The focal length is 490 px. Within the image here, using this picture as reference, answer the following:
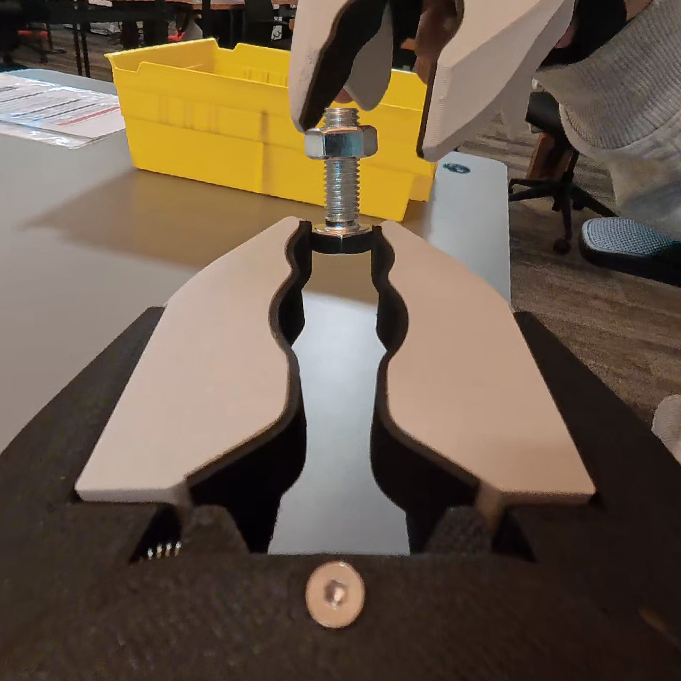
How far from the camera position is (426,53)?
18.8cm

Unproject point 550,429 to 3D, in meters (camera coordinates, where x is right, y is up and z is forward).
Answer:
(0.030, -0.012, 0.074)

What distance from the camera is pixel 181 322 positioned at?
0.302 ft

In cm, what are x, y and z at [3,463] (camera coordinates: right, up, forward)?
(-4.6, -1.6, 7.1)

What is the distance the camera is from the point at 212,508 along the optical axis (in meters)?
0.07

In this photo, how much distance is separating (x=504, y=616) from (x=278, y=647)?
2.2 cm

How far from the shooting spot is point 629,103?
23.5 cm

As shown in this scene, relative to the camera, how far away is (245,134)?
0.41 m

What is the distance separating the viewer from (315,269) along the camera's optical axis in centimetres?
35.6

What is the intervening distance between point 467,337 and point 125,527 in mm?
59

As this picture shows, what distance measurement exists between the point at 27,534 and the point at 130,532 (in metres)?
0.01

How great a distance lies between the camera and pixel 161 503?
0.07m

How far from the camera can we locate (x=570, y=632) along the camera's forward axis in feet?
0.17

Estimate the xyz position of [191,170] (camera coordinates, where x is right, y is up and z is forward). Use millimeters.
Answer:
(-141, 164, 446)

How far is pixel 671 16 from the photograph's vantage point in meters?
0.20

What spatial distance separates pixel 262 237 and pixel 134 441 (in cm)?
5.7
